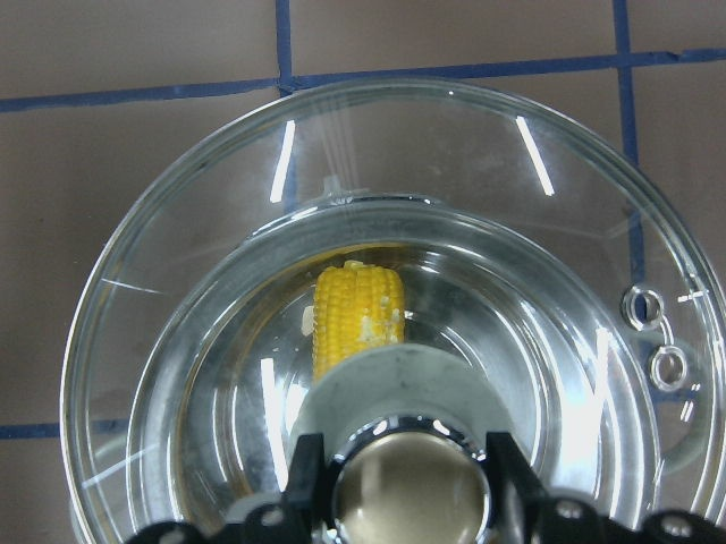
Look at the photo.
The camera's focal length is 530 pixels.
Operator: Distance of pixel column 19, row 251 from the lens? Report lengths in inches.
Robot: 15 in or so.
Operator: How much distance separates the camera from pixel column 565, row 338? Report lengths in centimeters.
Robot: 25 cm, roughly.
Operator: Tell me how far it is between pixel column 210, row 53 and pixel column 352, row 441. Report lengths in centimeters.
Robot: I get 33 cm.
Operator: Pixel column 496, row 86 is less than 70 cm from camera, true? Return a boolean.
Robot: true
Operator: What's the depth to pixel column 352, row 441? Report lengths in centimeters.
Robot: Around 14 cm.
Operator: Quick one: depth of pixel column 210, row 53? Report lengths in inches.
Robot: 15 in.
